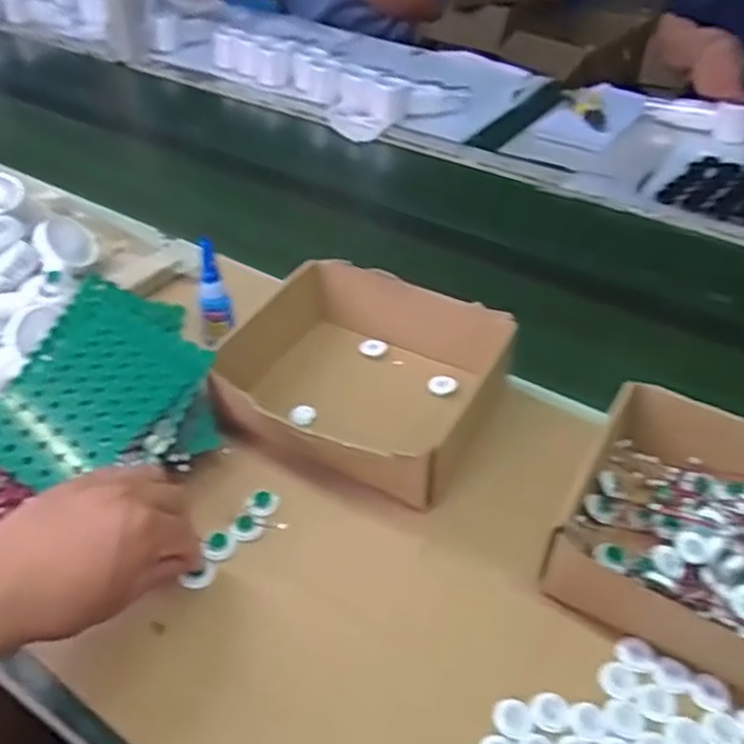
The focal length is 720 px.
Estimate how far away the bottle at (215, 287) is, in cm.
65.8
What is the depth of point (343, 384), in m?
0.574
